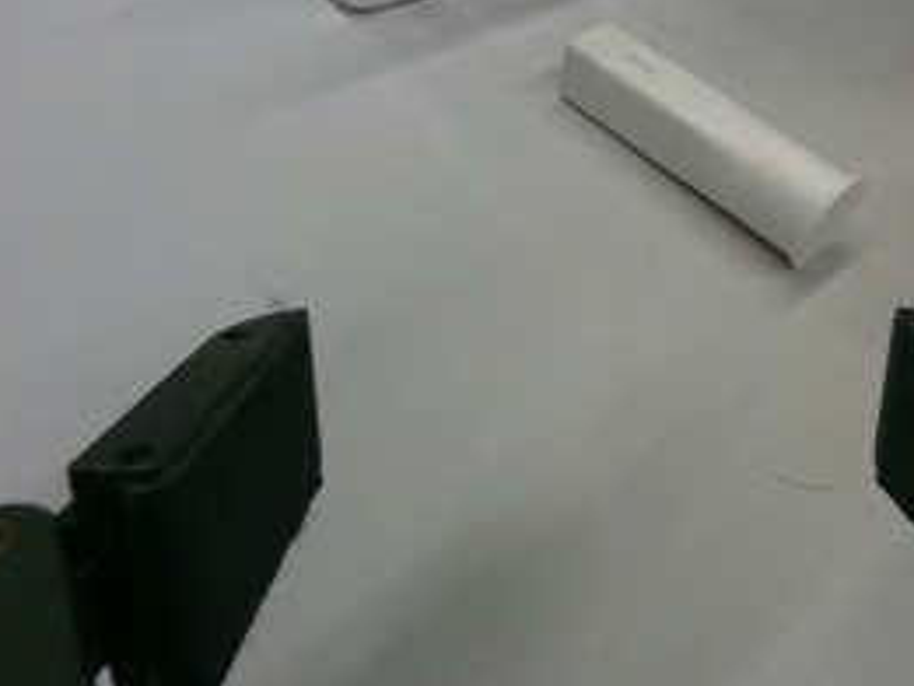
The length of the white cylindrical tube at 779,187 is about 9 centimeters.
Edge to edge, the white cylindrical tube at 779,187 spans 2 centimeters.
